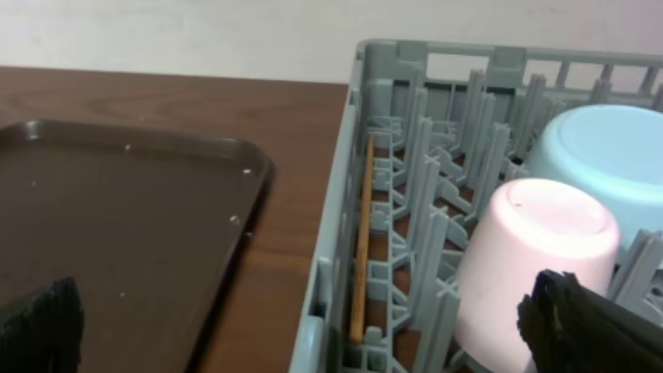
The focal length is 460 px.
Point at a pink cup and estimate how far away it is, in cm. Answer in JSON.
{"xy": [547, 229], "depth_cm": 20.4}
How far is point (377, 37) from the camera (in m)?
0.582
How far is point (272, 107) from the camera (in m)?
0.558
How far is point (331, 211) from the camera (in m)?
0.236
